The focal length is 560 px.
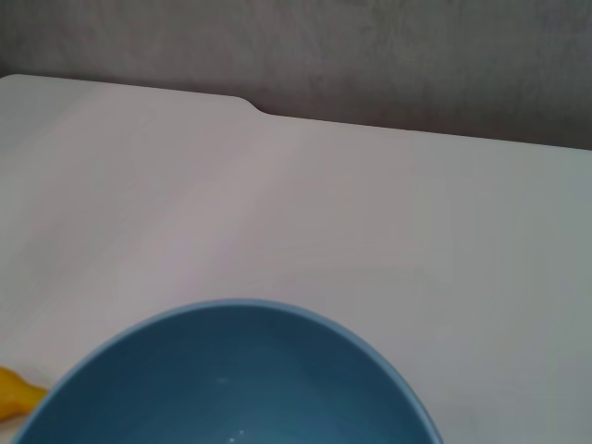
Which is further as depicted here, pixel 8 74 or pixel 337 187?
pixel 8 74

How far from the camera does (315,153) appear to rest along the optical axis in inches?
20.75

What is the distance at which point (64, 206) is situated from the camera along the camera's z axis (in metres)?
0.537

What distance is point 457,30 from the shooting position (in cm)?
46.3

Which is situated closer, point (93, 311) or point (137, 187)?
point (93, 311)

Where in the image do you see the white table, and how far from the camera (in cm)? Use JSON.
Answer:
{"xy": [277, 185], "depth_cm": 49.8}

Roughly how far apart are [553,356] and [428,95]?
27.8 cm

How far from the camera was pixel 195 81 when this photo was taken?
2.155 feet

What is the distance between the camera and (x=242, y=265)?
42.8cm

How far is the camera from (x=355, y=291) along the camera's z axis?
1.268ft

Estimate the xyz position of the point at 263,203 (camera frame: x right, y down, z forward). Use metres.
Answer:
(-0.034, -0.017, 0.482)

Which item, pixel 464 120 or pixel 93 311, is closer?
pixel 93 311

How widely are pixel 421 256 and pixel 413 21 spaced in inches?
8.23

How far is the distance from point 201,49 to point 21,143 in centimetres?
23.8

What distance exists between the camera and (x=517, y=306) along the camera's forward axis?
35.3 centimetres

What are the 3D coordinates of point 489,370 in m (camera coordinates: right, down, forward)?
(0.107, 0.084, 0.323)

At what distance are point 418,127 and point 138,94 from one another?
353mm

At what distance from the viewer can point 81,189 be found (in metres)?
0.554
